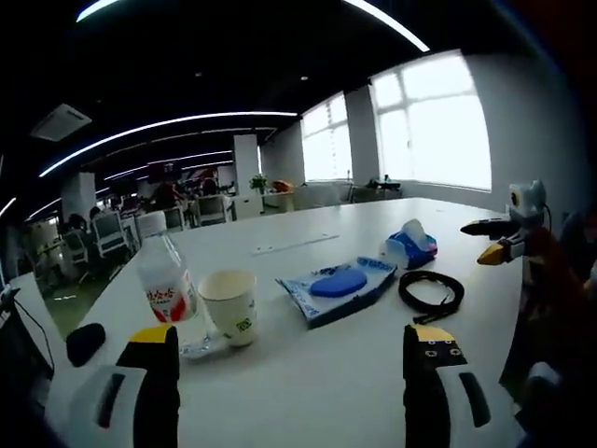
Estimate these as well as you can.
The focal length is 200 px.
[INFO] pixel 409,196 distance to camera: 2.24m
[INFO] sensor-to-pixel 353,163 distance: 3.02m
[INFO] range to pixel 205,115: 3.17m
